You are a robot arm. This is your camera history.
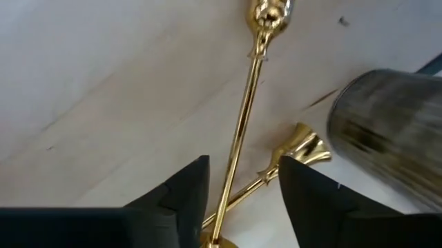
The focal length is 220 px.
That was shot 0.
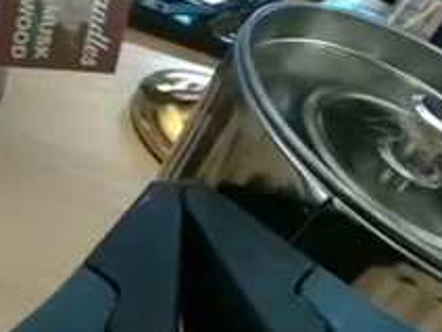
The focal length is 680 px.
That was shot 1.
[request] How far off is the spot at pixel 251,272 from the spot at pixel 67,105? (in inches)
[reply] 6.8
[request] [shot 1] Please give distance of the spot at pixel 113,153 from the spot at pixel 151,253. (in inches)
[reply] 6.1
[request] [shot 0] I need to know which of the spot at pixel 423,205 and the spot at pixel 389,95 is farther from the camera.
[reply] spot at pixel 389,95
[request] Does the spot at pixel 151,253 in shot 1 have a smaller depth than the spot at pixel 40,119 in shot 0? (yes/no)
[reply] yes
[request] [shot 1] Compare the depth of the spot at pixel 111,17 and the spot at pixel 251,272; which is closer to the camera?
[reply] spot at pixel 251,272
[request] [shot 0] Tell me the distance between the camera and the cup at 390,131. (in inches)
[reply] 5.0
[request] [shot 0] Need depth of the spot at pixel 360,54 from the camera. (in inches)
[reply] 6.1
